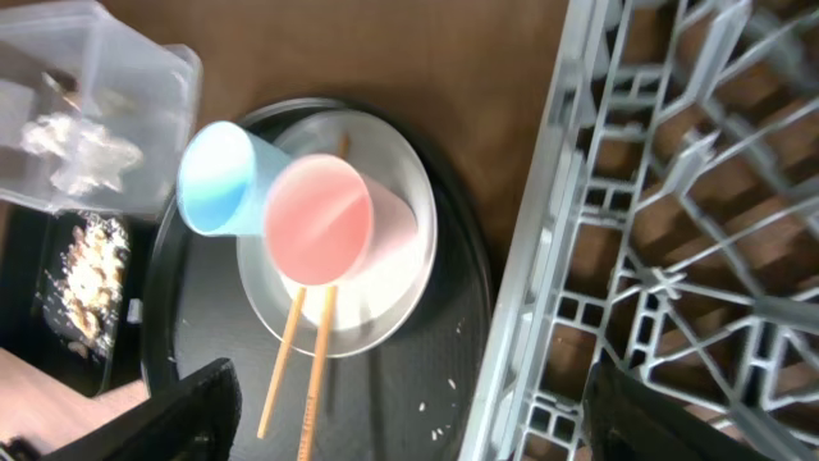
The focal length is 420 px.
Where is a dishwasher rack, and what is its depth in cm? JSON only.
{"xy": [521, 414], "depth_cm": 22.5}
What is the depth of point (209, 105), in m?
0.43
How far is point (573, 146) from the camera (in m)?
0.21
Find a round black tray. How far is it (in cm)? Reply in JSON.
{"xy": [202, 327], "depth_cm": 40.0}
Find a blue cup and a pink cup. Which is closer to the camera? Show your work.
Blue cup: pixel (232, 167), depth: about 30.8 cm
Pink cup: pixel (339, 222), depth: about 26.7 cm
Depths: 26.7 < 30.8
Closer to the camera: pink cup
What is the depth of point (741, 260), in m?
0.21
